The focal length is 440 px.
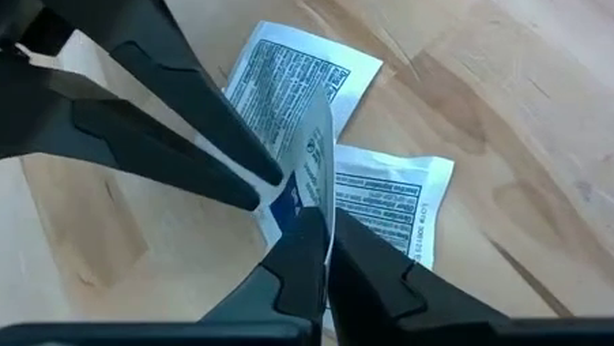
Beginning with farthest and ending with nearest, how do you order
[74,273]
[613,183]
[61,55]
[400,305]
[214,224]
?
[61,55] > [74,273] > [214,224] > [613,183] > [400,305]

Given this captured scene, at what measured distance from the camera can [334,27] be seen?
0.139 metres

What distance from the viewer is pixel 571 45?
0.109m

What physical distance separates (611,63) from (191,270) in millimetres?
129

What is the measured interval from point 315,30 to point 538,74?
0.217 feet

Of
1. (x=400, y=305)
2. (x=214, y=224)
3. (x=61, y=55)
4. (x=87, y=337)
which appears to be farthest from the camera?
(x=61, y=55)

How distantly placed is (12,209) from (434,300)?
0.645ft

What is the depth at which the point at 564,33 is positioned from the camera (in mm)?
110

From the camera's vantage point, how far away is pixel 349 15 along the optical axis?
0.449 ft

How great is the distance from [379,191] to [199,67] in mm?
57

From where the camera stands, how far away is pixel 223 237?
142 mm

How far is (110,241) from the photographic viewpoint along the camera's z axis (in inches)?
6.41

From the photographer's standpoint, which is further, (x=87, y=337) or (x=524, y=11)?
(x=524, y=11)

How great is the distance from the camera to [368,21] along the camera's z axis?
134mm

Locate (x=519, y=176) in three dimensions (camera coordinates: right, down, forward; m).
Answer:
(0.051, 0.001, 0.109)

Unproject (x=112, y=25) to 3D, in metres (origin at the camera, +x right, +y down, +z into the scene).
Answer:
(-0.045, -0.034, 0.100)

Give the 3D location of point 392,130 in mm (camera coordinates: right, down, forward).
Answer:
(24, -12, 124)

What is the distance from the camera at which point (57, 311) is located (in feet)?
0.553

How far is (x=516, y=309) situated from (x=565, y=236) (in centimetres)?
2.0

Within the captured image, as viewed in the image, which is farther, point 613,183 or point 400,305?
point 613,183

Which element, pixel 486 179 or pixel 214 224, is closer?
pixel 486 179

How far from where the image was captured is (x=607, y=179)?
10.1 centimetres

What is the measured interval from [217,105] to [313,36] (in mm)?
47
